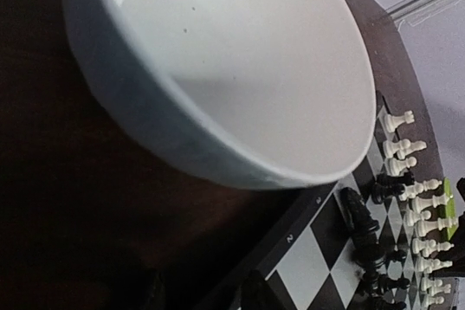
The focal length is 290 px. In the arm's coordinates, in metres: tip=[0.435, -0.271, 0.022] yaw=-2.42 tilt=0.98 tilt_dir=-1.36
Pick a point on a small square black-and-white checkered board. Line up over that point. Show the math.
Small square black-and-white checkered board: at (316, 277)
Going straight down, the gripper lands at: (184, 279)
Offset right in the picture ≈ 0.068 m
Offset up in the picture ≈ -0.006 m
Picture right, in the arm's axes = (cos(yaw), sin(yaw)) = (cos(-2.42), sin(-2.42)) = (-0.751, -0.661)
Picture up, in the arm's axes = (-sin(yaw), cos(yaw)) = (0.661, -0.751)
Move = offset right × picture right + offset up × picture up = 0.068 × (-0.751, -0.661) + (-0.006) × (0.661, -0.751) = (-0.055, -0.040) m
Target = tip + move = (0.435, -0.271) + (-0.055, -0.040) = (0.380, -0.311) m
Length of the move = √((-0.055)² + (-0.040)²) = 0.068 m
Already lined up (within 0.02 m)? 0.068 ≥ 0.02, so no
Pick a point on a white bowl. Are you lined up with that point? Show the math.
White bowl: at (216, 41)
Going straight down, the gripper lands at: (184, 279)
Offset right in the picture ≈ 0.004 m
Offset up in the picture ≈ 0.103 m
Picture right, in the arm's axes = (cos(yaw), sin(yaw)) = (cos(-2.42), sin(-2.42)) = (-0.751, -0.661)
Picture up, in the arm's axes = (-sin(yaw), cos(yaw)) = (0.661, -0.751)
Move = offset right × picture right + offset up × picture up = 0.004 × (-0.751, -0.661) + 0.103 × (0.661, -0.751) = (0.065, -0.080) m
Target = tip + move = (0.435, -0.271) + (0.065, -0.080) = (0.500, -0.351) m
Length of the move = √(0.065² + (-0.080)²) = 0.103 m
Lined up (within 0.02 m)? 0.103 ≥ 0.02, so no
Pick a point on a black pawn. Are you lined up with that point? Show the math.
Black pawn: at (381, 192)
Going straight down, the gripper lands at: (184, 279)
Offset right in the picture ≈ 0.169 m
Offset up in the picture ≈ 0.045 m
Picture right, in the arm's axes = (cos(yaw), sin(yaw)) = (cos(-2.42), sin(-2.42)) = (-0.751, -0.661)
Picture up, in the arm's axes = (-sin(yaw), cos(yaw)) = (0.661, -0.751)
Move = offset right × picture right + offset up × picture up = 0.169 × (-0.751, -0.661) + 0.045 × (0.661, -0.751) = (-0.097, -0.146) m
Target = tip + move = (0.435, -0.271) + (-0.097, -0.146) = (0.338, -0.417) m
Length of the move = √((-0.097)² + (-0.146)²) = 0.175 m
Lined up (within 0.02 m)? 0.175 ≥ 0.02, so no
